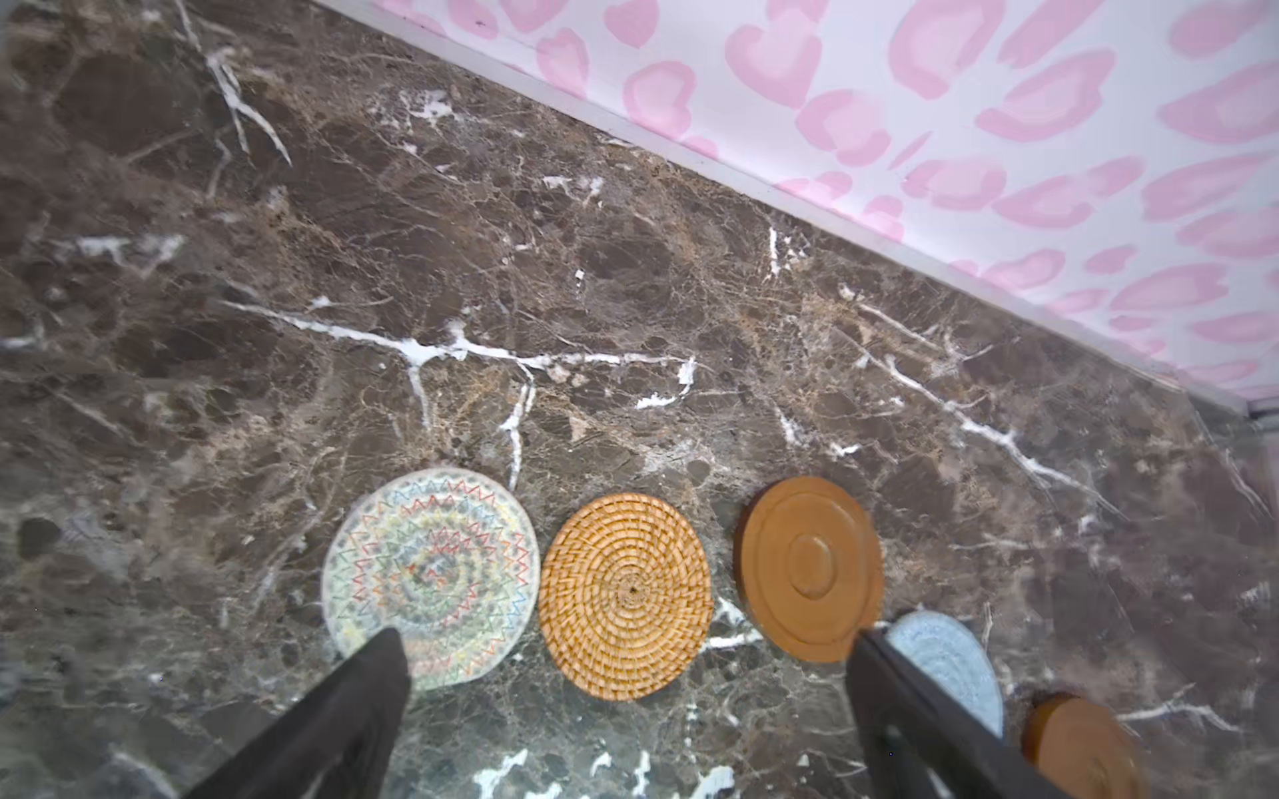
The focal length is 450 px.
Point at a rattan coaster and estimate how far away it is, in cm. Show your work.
Pixel: (623, 600)
Endpoints: (538, 607), (710, 586)
Size in the image = √((710 - 538)² + (607 - 586)²) = 173 px
Real size ≈ 10.4 cm
Depth = focal length · real size / size in the image = 450 · 10.4 / 173 = 27.1 cm
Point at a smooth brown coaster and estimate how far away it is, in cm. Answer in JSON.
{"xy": [810, 561], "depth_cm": 29.8}
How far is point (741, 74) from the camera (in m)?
0.321
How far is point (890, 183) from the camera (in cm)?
37.6
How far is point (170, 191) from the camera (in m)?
0.250
